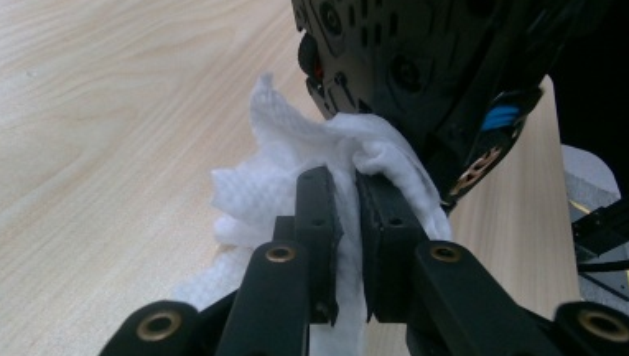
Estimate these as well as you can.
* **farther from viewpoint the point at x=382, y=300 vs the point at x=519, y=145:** point at x=519, y=145
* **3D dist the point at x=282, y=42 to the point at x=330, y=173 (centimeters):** 16.3
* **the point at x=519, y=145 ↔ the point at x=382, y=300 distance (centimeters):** 22.0
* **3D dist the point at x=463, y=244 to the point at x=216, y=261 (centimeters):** 12.1
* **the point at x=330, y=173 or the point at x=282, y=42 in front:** point at x=330, y=173
